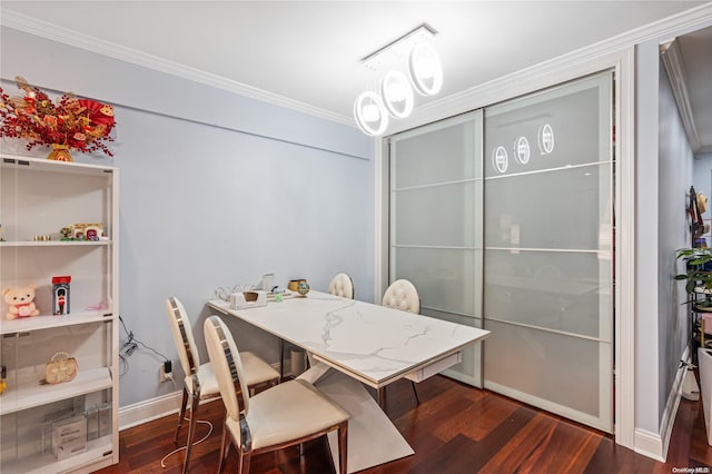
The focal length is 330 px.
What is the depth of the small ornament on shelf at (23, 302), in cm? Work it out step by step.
Edges: (2, 299), (35, 295)
Real span ≈ 18.1 cm
Span in pixels = √((35 − 2)² + (299 − 295)²) = 33 px
Distance = focal length × real span / span in pixels = 330 × 18.1 / 33 = 181.0 cm
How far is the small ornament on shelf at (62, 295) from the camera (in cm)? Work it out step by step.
Edges: (61, 275), (61, 315)
Real span ≈ 22.7 cm
Span in pixels = 315 − 275 = 40 px
Distance = focal length × real span / span in pixels = 330 × 22.7 / 40 = 187.3 cm
